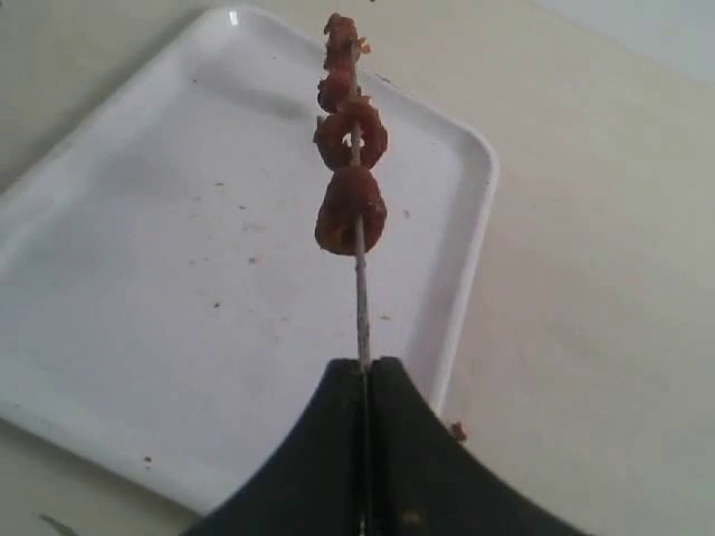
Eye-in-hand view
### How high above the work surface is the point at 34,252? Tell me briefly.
It's 0 mm up.

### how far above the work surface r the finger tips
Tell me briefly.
The drop is 103 mm.

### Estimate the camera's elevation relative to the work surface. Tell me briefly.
The camera is at 214 mm.

